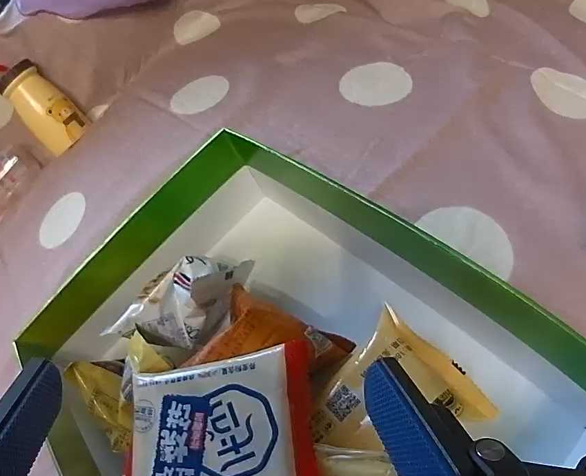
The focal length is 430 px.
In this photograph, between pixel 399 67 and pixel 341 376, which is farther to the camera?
pixel 399 67

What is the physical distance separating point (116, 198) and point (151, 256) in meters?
0.140

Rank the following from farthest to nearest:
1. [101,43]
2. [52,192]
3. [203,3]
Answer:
[203,3] > [101,43] > [52,192]

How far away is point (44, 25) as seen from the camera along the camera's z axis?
45.0 cm

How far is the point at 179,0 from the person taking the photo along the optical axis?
1.735 ft

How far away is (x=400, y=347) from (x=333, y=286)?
71 mm

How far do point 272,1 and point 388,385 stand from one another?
0.575 metres

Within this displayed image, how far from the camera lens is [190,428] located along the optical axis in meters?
0.168

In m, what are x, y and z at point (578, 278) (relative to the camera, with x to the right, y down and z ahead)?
(0.175, 0.023, 0.215)

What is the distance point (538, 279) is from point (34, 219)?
486 mm

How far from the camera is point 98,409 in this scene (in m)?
0.206

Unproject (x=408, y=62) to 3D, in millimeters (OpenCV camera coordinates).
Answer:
(116, -166, 376)

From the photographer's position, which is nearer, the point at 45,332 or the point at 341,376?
the point at 341,376

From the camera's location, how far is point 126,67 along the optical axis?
20.72 inches

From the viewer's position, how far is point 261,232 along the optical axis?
0.991 feet

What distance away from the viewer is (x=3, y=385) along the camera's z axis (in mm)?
299

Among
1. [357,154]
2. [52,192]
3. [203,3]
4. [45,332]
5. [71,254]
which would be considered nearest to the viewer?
[45,332]

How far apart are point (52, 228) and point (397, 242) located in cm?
35.8

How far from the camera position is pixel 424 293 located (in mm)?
223

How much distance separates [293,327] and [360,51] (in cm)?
31.6

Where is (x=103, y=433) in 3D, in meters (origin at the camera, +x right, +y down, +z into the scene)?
(-0.116, 0.126, 0.231)

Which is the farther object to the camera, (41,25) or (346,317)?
(41,25)

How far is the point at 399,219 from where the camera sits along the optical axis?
184 millimetres
